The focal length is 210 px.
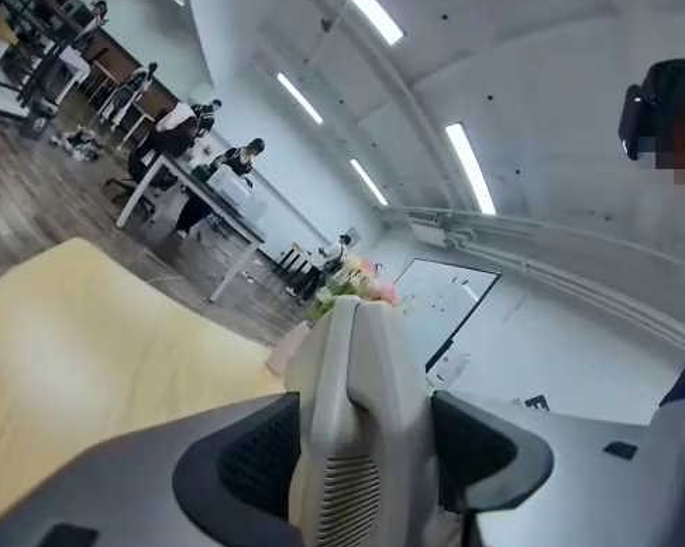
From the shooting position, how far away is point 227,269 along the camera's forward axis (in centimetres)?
281.4

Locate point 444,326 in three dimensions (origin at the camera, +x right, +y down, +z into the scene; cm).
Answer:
(68.8, 35.4, 130.2)

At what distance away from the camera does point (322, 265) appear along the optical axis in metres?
4.404

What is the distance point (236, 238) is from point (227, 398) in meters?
5.142

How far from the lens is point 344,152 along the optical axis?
4.905 m

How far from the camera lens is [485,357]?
2369 mm

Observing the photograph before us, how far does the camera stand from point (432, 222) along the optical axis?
389.5 cm

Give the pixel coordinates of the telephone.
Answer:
[362, 443]

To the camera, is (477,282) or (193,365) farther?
(477,282)

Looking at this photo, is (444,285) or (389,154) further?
(389,154)

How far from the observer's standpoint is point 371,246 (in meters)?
6.466

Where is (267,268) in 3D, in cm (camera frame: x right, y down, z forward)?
(-170.5, -12.3, 474.6)

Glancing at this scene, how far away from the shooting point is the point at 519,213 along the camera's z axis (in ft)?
9.287

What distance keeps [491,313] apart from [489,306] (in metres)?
0.134

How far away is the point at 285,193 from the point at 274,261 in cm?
180.3

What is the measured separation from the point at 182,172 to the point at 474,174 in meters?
2.878

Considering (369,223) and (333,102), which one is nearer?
(333,102)

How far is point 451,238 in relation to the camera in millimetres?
3660
